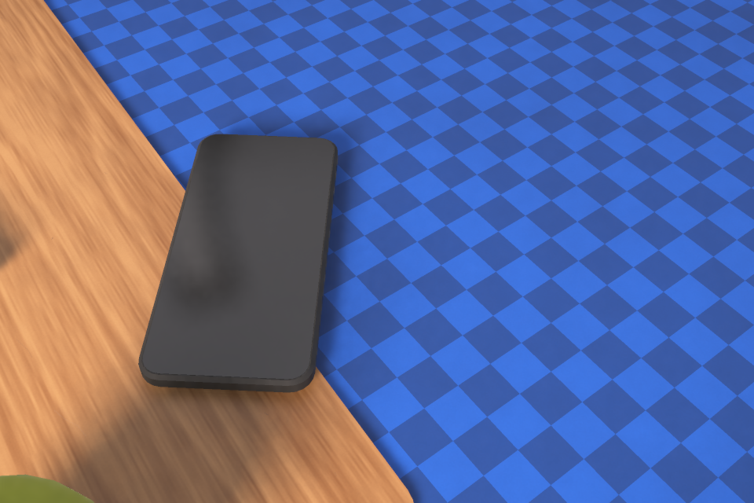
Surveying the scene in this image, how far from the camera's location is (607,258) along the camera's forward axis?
369mm

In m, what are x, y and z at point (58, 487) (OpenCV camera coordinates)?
(-0.093, 0.069, 0.235)

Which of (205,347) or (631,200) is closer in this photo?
(205,347)

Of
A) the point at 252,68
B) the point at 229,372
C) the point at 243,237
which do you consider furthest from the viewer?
the point at 252,68

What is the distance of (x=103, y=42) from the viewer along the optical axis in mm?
472

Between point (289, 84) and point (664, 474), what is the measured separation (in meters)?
0.279

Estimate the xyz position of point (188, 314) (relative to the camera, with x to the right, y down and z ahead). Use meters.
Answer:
(-0.078, 0.026, 0.331)

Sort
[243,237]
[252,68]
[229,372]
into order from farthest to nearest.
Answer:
[252,68], [243,237], [229,372]

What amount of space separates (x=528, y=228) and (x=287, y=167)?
119 millimetres

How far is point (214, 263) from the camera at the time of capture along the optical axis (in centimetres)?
34.9

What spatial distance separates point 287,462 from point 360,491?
2.9 centimetres

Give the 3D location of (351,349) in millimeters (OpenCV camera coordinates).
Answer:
(-11, 41, 334)

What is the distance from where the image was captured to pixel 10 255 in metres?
0.361

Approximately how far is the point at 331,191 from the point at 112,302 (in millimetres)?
111

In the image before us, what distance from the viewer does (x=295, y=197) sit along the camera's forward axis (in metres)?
0.376

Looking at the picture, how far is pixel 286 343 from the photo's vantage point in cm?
32.2

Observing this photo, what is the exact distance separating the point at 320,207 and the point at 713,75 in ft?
0.822

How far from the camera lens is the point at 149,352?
12.55 inches

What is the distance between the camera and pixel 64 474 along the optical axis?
293mm

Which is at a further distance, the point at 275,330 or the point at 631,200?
the point at 631,200

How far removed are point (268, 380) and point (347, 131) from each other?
0.162 meters

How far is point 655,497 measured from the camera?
11.56 inches

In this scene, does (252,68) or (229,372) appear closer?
(229,372)
